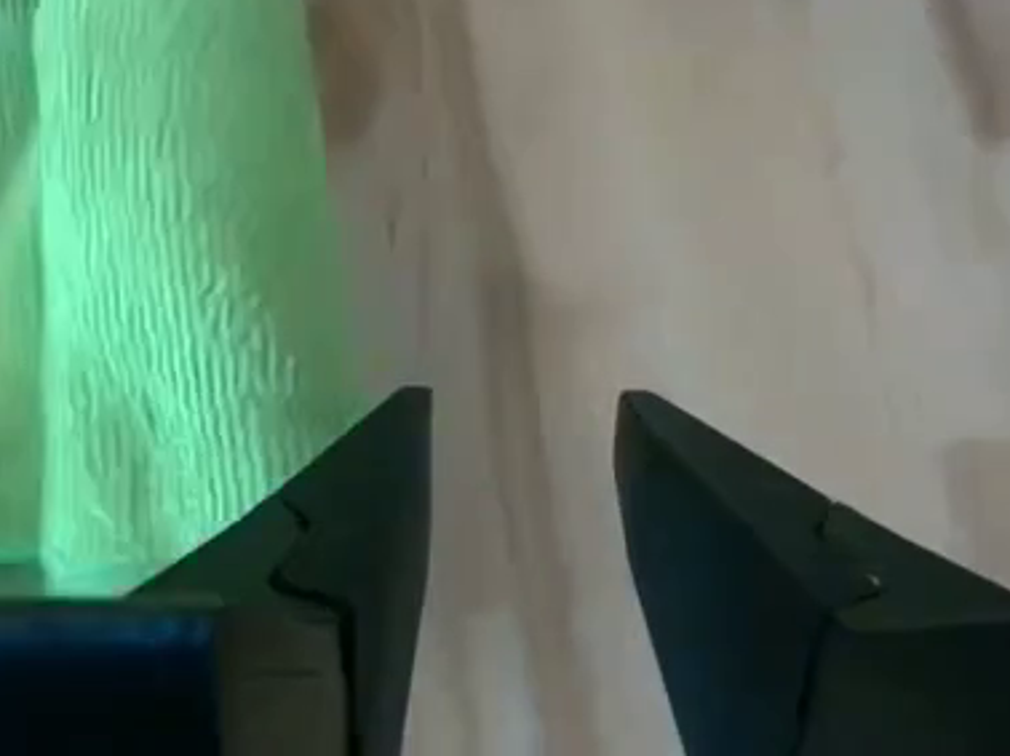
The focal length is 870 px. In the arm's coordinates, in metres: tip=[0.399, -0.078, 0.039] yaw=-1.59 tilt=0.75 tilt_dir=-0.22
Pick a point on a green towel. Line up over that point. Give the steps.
Green towel: at (6, 359)
Where the gripper would land: (461, 497)
Offset right in the picture ≈ -0.081 m
Offset up in the picture ≈ 0.020 m
Picture right, in the arm's axes = (cos(yaw), sin(yaw)) = (cos(-1.59), sin(-1.59)) = (-0.019, -1.000)
Picture up, in the arm's axes = (-sin(yaw), cos(yaw)) = (1.000, -0.019)
Move = offset right * picture right + offset up * picture up = -0.081 * (-0.019, -1.000) + 0.020 * (1.000, -0.019) = (0.022, 0.081) m
New position = tip + move = (0.399, -0.078) + (0.022, 0.081) = (0.421, 0.003) m
Length of the move = sqrt(0.022^2 + 0.081^2) = 0.084 m
Lined up already (within 0.02 m)? 0.084 >= 0.02, so no
